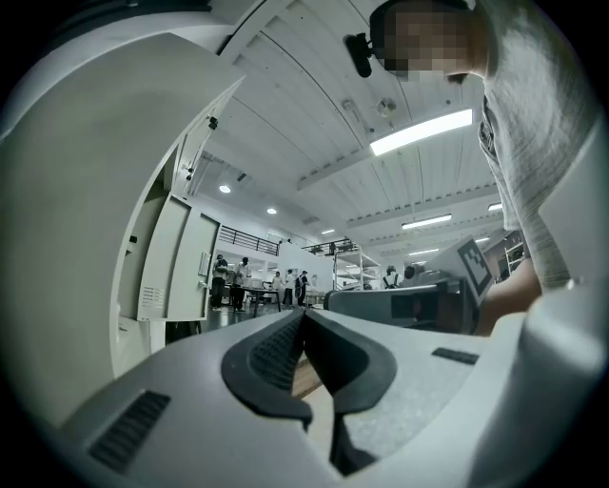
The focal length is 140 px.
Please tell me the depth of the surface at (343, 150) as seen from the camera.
Approximately 1.81 metres
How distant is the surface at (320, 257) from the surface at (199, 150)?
Approximately 4.55 metres
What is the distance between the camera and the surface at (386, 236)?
Approximately 4.05 metres
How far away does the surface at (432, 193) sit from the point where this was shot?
Approximately 2.35 metres
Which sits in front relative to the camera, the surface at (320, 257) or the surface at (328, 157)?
The surface at (328, 157)
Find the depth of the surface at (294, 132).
Approximately 1.60 metres
